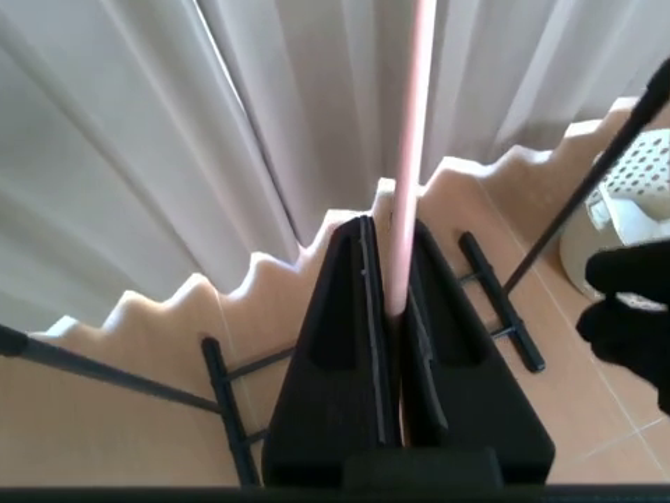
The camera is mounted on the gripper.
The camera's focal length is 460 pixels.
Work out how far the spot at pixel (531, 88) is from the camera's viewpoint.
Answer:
around 43.9 inches
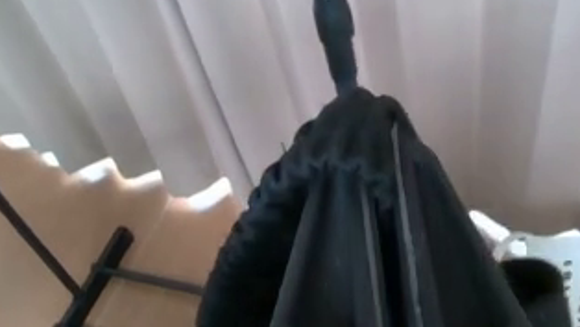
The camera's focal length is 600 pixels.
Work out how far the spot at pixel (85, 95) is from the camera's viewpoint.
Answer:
around 56.0 inches
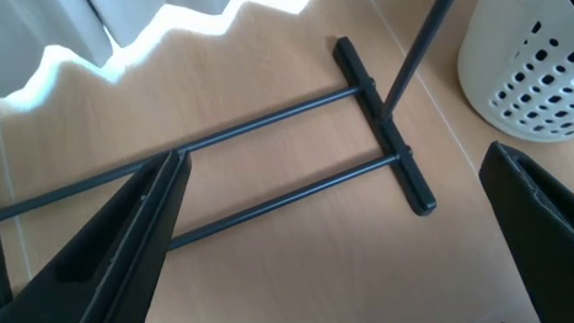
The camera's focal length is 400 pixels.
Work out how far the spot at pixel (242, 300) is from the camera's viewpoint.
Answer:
around 27.6 inches
